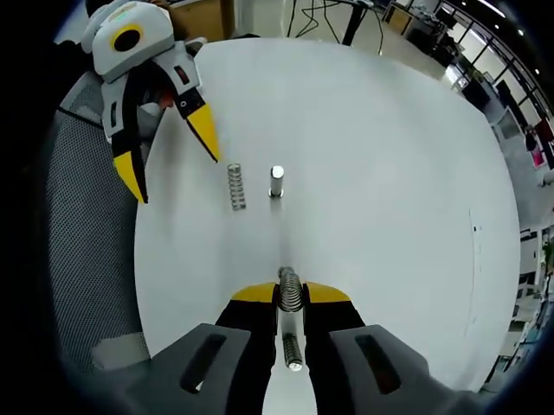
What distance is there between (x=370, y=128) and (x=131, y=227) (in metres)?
0.393

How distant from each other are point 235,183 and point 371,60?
1.503ft

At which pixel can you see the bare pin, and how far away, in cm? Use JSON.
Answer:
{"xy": [277, 182], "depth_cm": 16.0}

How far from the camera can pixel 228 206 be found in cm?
19.9

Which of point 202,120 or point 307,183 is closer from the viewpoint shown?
point 202,120

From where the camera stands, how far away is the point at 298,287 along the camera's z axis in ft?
0.393

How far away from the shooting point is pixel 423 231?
20.4cm

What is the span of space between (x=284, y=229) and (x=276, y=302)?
0.104m

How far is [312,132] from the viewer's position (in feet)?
0.765

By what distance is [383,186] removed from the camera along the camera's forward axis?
218 mm

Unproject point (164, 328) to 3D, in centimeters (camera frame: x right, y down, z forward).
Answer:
(-14.9, 15.4, 15.2)

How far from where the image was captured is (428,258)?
0.636 ft

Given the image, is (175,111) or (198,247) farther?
(175,111)

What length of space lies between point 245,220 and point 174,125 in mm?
193

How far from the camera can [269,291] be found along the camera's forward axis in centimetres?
9.6

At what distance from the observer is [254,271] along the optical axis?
0.596 feet

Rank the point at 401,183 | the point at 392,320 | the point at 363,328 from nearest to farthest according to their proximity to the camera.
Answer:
the point at 363,328
the point at 392,320
the point at 401,183

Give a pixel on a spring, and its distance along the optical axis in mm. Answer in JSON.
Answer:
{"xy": [292, 298], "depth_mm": 109}

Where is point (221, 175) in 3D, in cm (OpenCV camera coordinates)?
(-7.5, -3.7, 20.9)
